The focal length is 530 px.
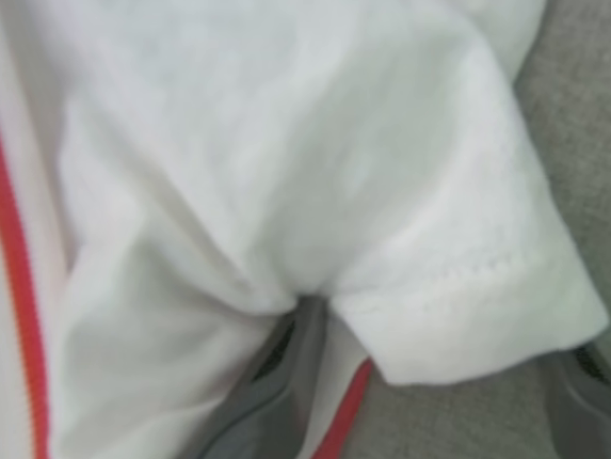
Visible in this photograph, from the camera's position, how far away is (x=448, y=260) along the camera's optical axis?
7.4 cm

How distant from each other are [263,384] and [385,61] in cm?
5.0

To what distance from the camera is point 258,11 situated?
2.98 inches

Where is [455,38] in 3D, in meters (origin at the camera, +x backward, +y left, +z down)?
(-0.070, -0.020, -0.026)

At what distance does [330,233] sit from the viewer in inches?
3.11

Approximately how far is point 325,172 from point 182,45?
2.7cm

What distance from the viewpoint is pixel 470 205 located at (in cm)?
7.2

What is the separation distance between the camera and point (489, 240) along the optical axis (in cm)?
7.1

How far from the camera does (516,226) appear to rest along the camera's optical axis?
6.9 cm

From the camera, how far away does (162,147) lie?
81 millimetres

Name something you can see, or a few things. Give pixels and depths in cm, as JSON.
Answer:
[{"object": "white sleeve", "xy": [293, 117], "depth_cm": 7.2}]

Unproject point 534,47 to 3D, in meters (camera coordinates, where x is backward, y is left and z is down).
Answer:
(-0.083, -0.037, -0.030)

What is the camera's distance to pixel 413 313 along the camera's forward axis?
0.253 feet

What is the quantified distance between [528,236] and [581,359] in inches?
1.00

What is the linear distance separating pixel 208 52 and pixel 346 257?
3.4 centimetres
